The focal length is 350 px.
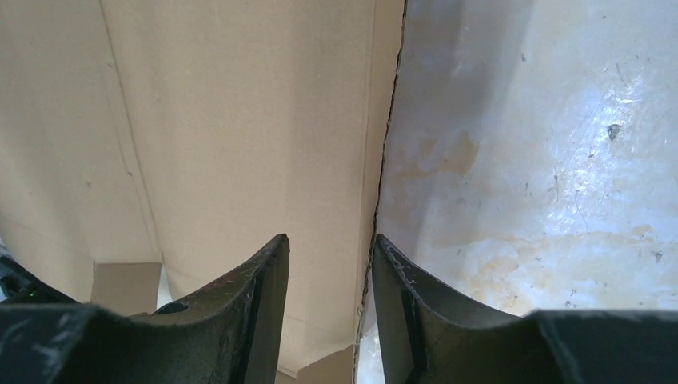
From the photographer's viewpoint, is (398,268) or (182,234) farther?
(182,234)

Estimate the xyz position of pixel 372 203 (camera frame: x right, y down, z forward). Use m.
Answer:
(0.018, 0.005, 0.189)

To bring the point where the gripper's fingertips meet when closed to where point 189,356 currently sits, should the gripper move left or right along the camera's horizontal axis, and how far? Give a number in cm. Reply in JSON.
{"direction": "left", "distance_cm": 1.7}

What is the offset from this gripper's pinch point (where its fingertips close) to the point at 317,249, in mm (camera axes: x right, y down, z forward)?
(-10, 14, 69)

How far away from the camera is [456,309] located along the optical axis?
0.073 m

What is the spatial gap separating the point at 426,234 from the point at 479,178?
40mm

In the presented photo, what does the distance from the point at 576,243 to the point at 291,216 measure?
150 mm

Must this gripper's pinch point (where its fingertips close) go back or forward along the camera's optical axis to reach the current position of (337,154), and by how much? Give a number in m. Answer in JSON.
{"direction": "forward", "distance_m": 0.038}

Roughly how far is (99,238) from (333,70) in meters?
0.268

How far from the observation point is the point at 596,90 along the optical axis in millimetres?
129

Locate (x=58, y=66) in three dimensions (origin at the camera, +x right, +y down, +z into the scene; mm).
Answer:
(-205, -93, 249)

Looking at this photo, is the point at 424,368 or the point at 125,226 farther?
the point at 125,226

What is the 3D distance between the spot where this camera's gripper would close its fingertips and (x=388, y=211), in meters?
0.050

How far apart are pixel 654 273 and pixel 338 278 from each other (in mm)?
155

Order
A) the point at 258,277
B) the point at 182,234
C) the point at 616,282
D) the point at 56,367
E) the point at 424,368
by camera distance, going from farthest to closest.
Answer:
the point at 182,234 → the point at 616,282 → the point at 258,277 → the point at 424,368 → the point at 56,367

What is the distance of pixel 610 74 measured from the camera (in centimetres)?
12.6

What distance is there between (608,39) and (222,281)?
0.153 meters

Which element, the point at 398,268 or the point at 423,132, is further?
the point at 423,132

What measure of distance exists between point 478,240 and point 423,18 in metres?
0.106

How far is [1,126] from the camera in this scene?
0.285 meters

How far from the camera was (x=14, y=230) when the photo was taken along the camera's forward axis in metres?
0.353

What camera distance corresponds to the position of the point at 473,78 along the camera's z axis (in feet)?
0.477

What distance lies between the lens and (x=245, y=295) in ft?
0.272

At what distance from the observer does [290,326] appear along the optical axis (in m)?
0.259

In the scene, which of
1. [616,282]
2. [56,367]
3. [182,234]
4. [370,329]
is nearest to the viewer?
[56,367]

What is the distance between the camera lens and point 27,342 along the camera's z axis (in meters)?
0.031

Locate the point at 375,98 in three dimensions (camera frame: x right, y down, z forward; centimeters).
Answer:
(1.7, -4.6, 16.6)
